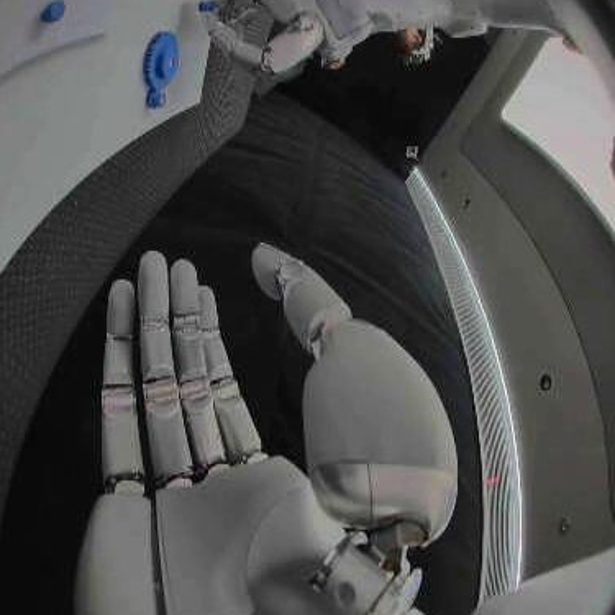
Compute the depth of the spot at pixel (423, 251) in camera coordinates. Report lengths in meters. Approximately 1.94 m.
Identify the one closer to the camera: the spot at pixel (392, 192) or the spot at pixel (232, 113). The spot at pixel (232, 113).
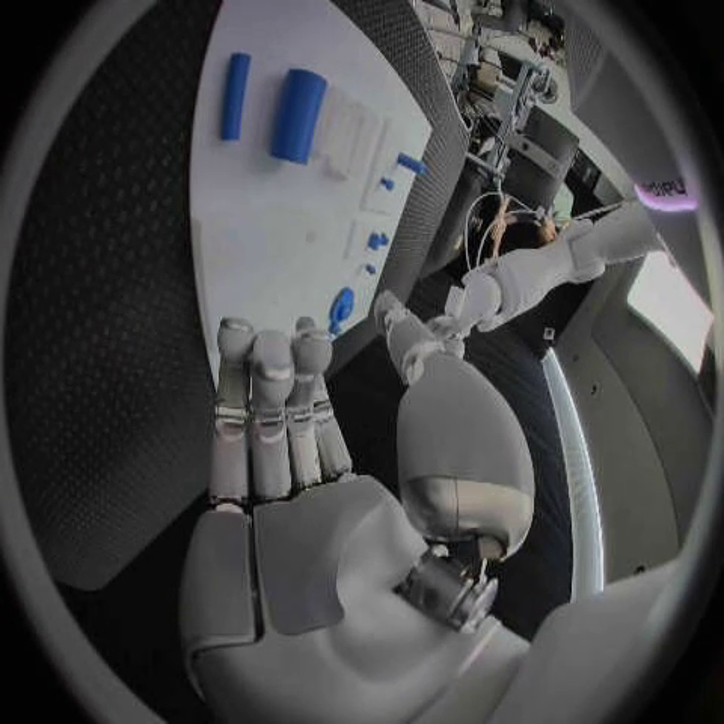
Compute the depth of the spot at pixel (356, 323) in camera coordinates. Report lengths in meters. Approximately 0.50 m.
Identify the one closer to the camera: the spot at pixel (457, 159) or the spot at pixel (233, 180). The spot at pixel (233, 180).
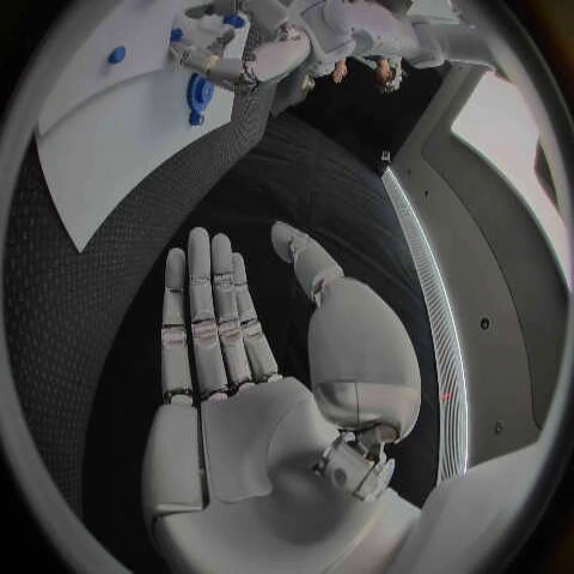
Compute the depth of the spot at pixel (410, 172) in camera coordinates. Report lengths in meters. Approximately 1.75 m.
Identify the one closer to the camera: the spot at pixel (350, 266) or the spot at pixel (153, 169). The spot at pixel (153, 169).
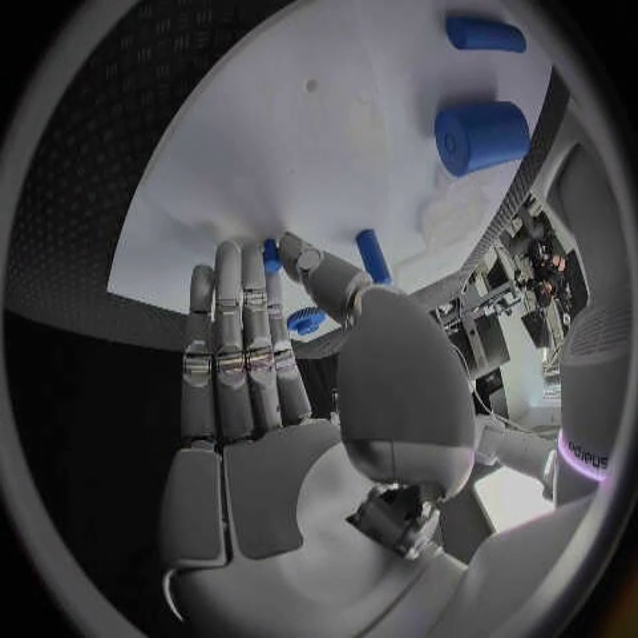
Compute the depth of the spot at pixel (326, 188) in camera coordinates. Report lengths in meters. Approximately 0.10 m.
Identify the one closer to the camera: the spot at pixel (463, 334) or the spot at pixel (262, 129). The spot at pixel (262, 129).
